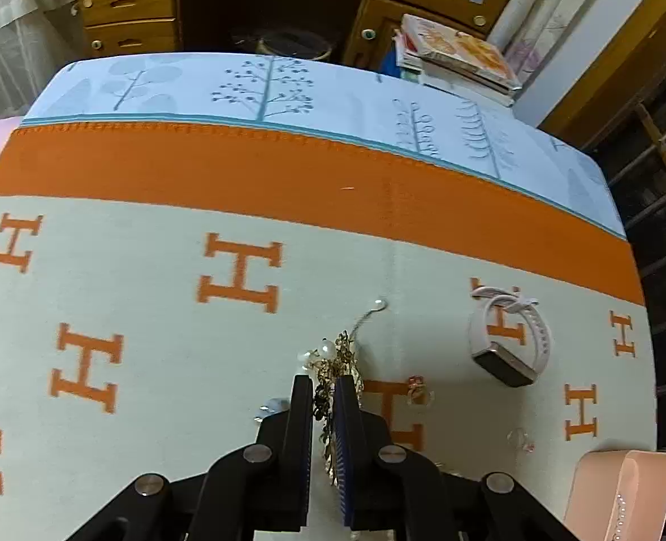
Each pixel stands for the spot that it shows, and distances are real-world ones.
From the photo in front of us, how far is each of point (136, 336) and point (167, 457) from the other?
0.225ft

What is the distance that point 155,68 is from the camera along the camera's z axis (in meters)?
0.258

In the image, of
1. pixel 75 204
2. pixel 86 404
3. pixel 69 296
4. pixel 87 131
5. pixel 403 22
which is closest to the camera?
pixel 86 404

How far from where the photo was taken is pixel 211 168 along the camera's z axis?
0.221m

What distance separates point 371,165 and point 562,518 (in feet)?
1.021

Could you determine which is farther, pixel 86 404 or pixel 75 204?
pixel 75 204

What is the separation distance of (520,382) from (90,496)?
268 mm

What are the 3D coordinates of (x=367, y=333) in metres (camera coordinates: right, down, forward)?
(0.020, 0.036, 0.197)

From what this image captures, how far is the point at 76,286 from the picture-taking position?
0.170 m

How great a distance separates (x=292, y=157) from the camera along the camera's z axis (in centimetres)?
23.7

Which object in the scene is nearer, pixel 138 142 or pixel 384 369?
pixel 384 369

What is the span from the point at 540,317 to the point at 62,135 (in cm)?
39.7

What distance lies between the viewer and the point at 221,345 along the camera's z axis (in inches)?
6.98

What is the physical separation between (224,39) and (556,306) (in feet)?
3.943

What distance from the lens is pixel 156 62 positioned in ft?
0.859

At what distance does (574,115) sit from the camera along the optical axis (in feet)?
2.034

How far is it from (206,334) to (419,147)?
21.8cm

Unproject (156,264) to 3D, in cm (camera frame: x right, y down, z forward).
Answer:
(-10.3, -0.5, 18.7)

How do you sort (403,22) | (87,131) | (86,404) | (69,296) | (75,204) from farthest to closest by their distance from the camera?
1. (403,22)
2. (87,131)
3. (75,204)
4. (69,296)
5. (86,404)

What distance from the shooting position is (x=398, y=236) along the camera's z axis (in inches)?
8.99

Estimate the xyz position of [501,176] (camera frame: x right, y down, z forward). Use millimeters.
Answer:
(154, -88, 284)

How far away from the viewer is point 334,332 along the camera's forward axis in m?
0.194

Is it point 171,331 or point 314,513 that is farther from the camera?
point 171,331
